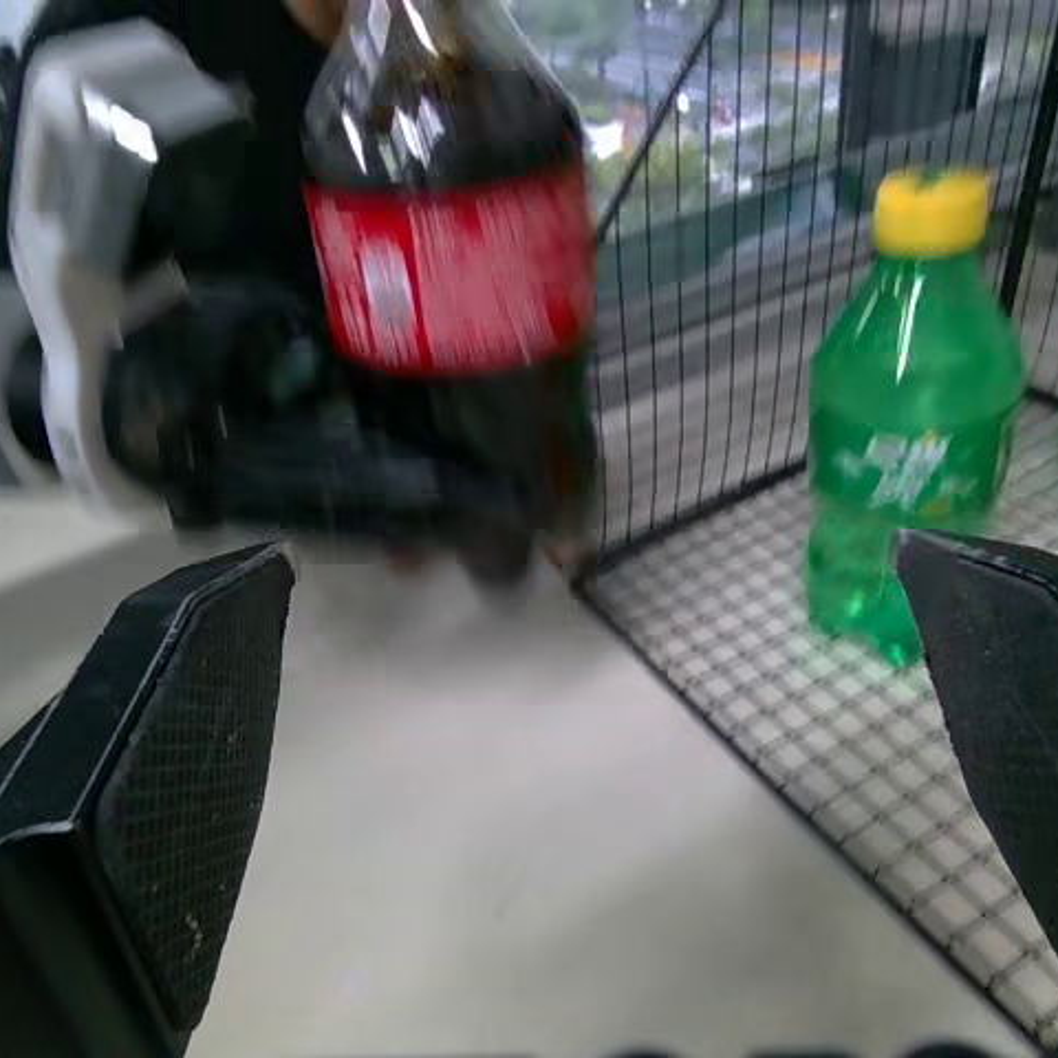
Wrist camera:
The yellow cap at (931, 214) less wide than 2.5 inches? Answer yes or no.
yes
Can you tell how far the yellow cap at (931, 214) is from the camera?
0.230 metres
